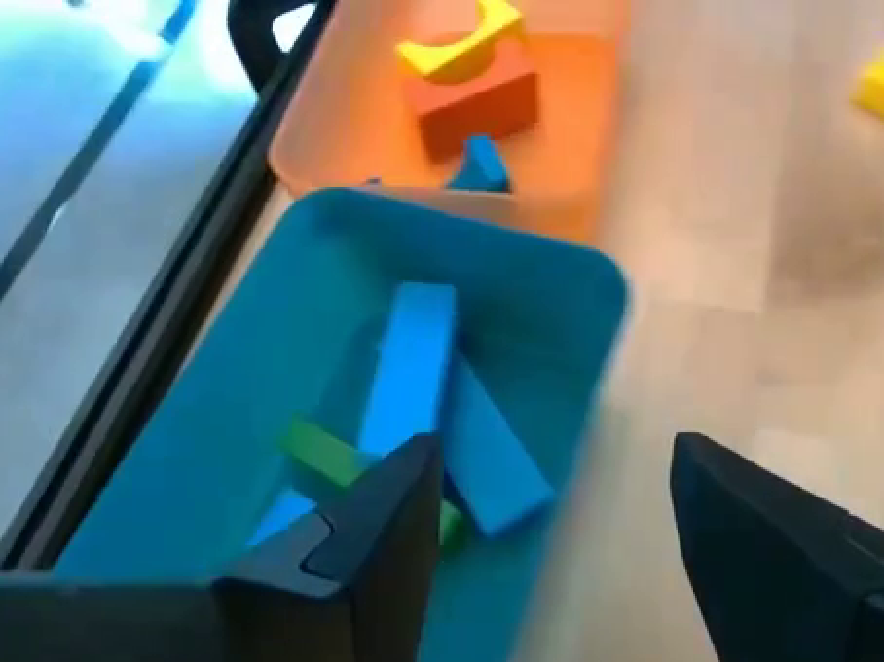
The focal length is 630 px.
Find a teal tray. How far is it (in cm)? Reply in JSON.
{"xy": [242, 448], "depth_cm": 23.1}
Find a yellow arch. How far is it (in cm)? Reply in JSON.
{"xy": [464, 47], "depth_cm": 30.7}
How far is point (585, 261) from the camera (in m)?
0.203
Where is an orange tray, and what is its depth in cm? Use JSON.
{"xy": [563, 117], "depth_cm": 31.9}
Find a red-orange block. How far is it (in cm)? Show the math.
Pixel: (476, 98)
Endpoints: (419, 121), (536, 74)
Size in the image = √((536 - 419)² + (121 - 74)²) = 126 px
Real size ≈ 6.1 cm
Distance = focal length × real size / size in the image = 630 × 6.1 / 126 = 30.5 cm
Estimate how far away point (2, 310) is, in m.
1.437
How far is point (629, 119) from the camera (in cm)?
31.3
